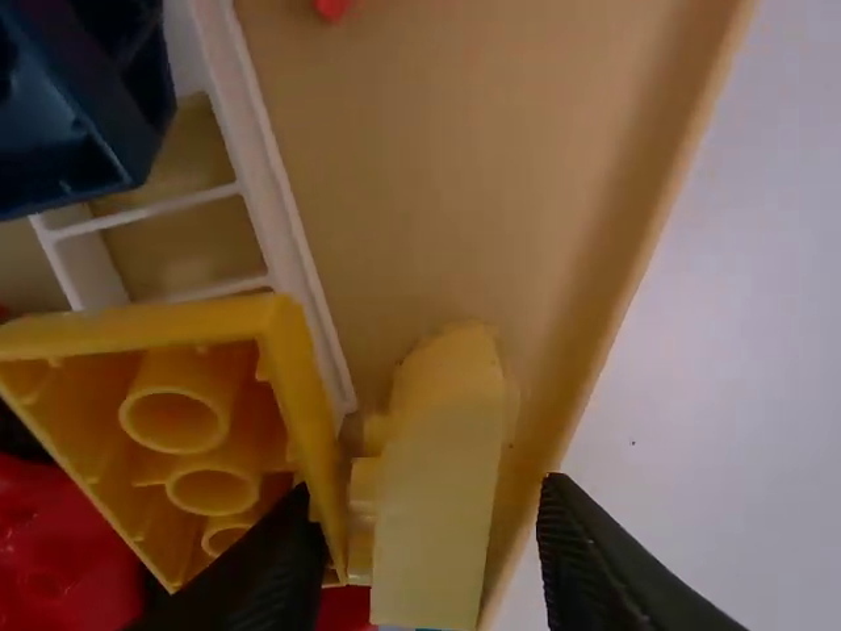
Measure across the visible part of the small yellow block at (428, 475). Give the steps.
True size: about 1.8 cm
Opposite edges: (379, 468), (495, 486)
Size in pixels = sqrt((495 - 379)^2 + (486 - 468)^2) = 117 px
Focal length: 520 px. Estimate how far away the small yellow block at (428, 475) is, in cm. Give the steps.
Distance from the camera = focal length * true size / size in pixels = 520 * 1.8 / 117 = 8.0 cm
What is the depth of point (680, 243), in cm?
10.4
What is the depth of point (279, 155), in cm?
9.6
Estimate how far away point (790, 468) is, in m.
0.12
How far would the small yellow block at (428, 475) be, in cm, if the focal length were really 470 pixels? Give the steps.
Distance from the camera = focal length * true size / size in pixels = 470 * 1.8 / 117 = 7.2 cm
